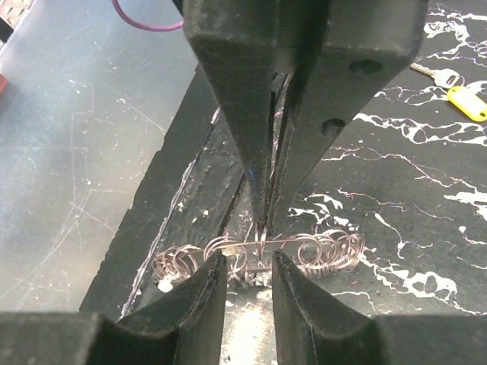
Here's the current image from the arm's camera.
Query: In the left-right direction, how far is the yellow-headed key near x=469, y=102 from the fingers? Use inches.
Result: 9.0 inches to the right
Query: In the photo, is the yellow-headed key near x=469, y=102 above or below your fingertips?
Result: above
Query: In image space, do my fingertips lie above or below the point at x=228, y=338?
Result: above
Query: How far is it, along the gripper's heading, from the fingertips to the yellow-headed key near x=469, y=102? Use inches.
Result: around 9.4 inches
